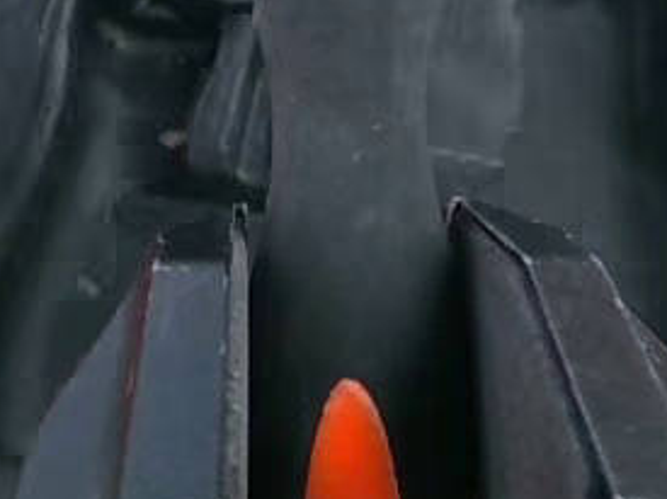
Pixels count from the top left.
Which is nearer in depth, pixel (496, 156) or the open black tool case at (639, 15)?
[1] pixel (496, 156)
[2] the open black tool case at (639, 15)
1
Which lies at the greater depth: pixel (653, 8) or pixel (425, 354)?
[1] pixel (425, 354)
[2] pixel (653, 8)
2
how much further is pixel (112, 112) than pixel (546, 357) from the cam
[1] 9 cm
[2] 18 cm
1
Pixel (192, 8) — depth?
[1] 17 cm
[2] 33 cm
1
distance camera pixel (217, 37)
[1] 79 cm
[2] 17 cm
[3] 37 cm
2
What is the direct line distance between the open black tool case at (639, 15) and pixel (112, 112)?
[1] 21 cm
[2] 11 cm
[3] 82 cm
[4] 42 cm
2
